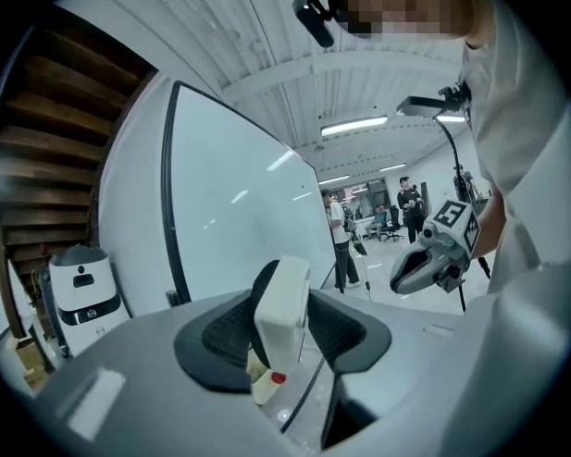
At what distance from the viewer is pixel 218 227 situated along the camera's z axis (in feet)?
1.04

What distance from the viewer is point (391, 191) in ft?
14.97

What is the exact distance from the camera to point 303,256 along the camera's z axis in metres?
0.67

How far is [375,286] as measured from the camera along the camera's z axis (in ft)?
6.39

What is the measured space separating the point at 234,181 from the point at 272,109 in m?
2.02

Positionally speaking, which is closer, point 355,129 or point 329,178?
point 355,129

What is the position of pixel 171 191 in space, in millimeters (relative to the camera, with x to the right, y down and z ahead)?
(-232, -75, 229)

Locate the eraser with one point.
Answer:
(283, 290)

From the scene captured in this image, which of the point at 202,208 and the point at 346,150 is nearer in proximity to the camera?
the point at 202,208

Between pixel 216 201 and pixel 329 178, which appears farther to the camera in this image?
pixel 329 178

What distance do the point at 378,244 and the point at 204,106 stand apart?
4.91 m

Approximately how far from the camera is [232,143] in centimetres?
40.8

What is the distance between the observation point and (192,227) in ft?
0.85

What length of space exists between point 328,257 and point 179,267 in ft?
3.26

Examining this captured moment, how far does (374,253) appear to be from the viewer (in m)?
3.37

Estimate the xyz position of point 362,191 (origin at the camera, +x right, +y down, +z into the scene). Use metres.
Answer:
(2.929, -1.405, 4.845)

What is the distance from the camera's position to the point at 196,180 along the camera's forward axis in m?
0.28

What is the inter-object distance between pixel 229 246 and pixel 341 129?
2.51 metres
